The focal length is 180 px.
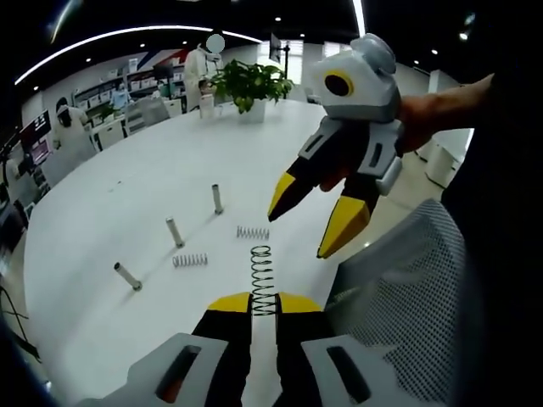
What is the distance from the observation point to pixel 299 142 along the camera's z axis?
60.8cm

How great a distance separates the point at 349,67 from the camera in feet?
0.313

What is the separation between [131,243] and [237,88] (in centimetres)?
72.8

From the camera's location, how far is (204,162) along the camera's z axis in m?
0.472

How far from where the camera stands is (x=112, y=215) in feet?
0.974

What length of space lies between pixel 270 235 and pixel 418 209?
0.718 ft

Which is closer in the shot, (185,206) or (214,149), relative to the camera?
(185,206)

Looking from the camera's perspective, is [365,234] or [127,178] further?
[365,234]

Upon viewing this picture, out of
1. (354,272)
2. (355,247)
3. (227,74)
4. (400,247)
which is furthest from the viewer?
(355,247)

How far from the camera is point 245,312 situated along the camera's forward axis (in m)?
0.079

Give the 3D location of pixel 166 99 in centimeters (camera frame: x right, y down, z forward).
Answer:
(-224.2, -250.6, 297.5)

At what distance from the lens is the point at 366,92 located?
0.104 metres

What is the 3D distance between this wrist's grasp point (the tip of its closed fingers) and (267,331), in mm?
100

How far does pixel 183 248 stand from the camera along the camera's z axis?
0.257m

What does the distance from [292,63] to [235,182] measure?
5.782 m

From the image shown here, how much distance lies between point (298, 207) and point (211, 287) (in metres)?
0.213

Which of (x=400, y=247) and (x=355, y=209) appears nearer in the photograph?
(x=355, y=209)

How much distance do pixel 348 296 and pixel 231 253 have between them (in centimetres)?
17.8

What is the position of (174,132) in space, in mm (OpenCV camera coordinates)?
(-445, -379, 721)

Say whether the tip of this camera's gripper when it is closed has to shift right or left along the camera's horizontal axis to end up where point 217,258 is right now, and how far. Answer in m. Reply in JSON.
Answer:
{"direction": "left", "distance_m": 0.076}

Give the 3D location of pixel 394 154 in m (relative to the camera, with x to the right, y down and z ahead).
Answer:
(0.093, -0.041, 0.101)

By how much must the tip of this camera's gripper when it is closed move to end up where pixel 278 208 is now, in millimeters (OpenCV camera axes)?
(7, -62, 53)

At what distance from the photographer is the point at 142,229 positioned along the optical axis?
0.277m

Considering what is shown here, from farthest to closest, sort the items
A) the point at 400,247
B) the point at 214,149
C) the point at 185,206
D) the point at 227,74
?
the point at 227,74 > the point at 214,149 > the point at 185,206 > the point at 400,247

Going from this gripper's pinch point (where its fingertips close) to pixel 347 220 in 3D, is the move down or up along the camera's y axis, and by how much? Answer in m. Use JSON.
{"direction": "up", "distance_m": 0.053}

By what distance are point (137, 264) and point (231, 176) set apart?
11.07 inches

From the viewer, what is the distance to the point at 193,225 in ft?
0.964
